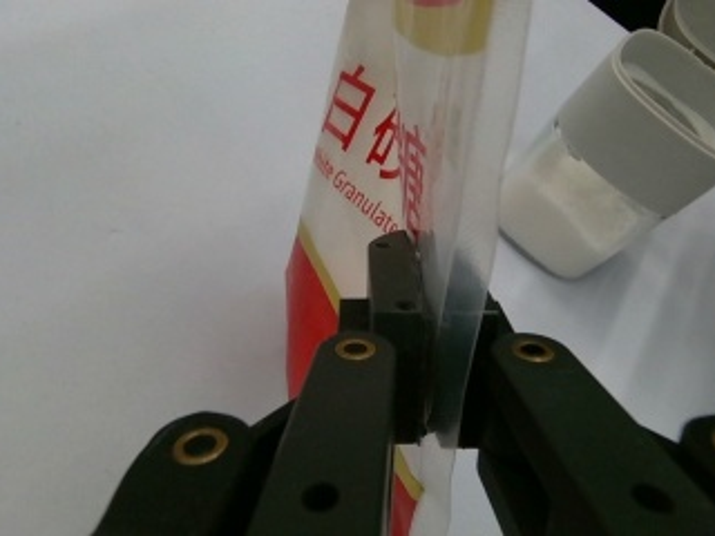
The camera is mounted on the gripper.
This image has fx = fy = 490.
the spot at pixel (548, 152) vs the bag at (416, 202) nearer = bag at (416, 202)
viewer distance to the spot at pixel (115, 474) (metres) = 0.16
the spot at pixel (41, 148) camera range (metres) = 0.21
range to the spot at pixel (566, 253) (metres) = 0.25
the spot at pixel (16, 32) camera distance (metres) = 0.23
